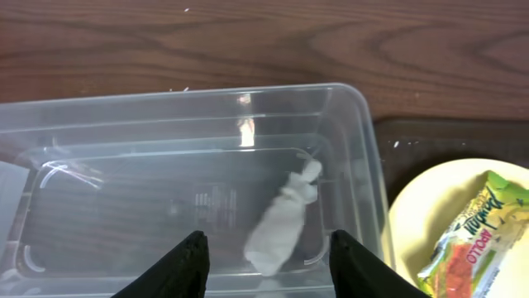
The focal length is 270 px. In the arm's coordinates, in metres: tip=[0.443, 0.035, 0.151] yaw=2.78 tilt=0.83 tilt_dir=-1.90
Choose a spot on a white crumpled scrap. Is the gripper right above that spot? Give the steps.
White crumpled scrap: at (283, 225)
Spot straight below the gripper: (272, 250)
Offset right in the image ≈ 0.010 m
Offset up in the image ≈ 0.021 m
Image right, in the arm's axes = (cos(yaw), sin(yaw)) = (cos(2.78), sin(2.78)) = (-0.935, 0.354)
Image up, in the arm's axes = (-sin(yaw), cos(yaw)) = (-0.354, -0.935)
Move = offset right × image right + offset up × image up = 0.010 × (-0.935, 0.354) + 0.021 × (-0.354, -0.935) = (-0.017, -0.016) m
New position = tip + move = (0.443, 0.035) + (-0.017, -0.016) = (0.426, 0.019) m
Distance to move = √((-0.017)² + (-0.016)²) = 0.023 m
Lined up (within 0.02 m)? 0.023 ≥ 0.02, so no
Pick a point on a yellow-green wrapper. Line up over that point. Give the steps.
Yellow-green wrapper: at (478, 236)
Spot straight below the gripper: (272, 250)
Offset right in the image ≈ 0.176 m
Offset up in the image ≈ 0.011 m
Image right, in the arm's axes = (cos(yaw), sin(yaw)) = (cos(2.78), sin(2.78)) = (-0.935, 0.354)
Image up, in the arm's axes = (-sin(yaw), cos(yaw)) = (-0.354, -0.935)
Move = offset right × image right + offset up × image up = 0.176 × (-0.935, 0.354) + 0.011 × (-0.354, -0.935) = (-0.168, 0.052) m
New position = tip + move = (0.443, 0.035) + (-0.168, 0.052) = (0.275, 0.087) m
Distance to move = √((-0.168)² + 0.052²) = 0.176 m
Lined up before moving (within 0.02 m)? 0.176 ≥ 0.02, so no
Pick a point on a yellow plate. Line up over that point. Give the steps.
Yellow plate: at (413, 223)
Spot straight below the gripper: (272, 250)
Offset right in the image ≈ 0.124 m
Offset up in the image ≈ 0.021 m
Image right, in the arm's axes = (cos(yaw), sin(yaw)) = (cos(2.78), sin(2.78)) = (-0.935, 0.354)
Image up, in the arm's axes = (-sin(yaw), cos(yaw)) = (-0.354, -0.935)
Move = offset right × image right + offset up × image up = 0.124 × (-0.935, 0.354) + 0.021 × (-0.354, -0.935) = (-0.123, 0.024) m
New position = tip + move = (0.443, 0.035) + (-0.123, 0.024) = (0.320, 0.059) m
Distance to move = √((-0.123)² + 0.024²) = 0.125 m
Lined up before moving (within 0.02 m)? 0.125 ≥ 0.02, so no
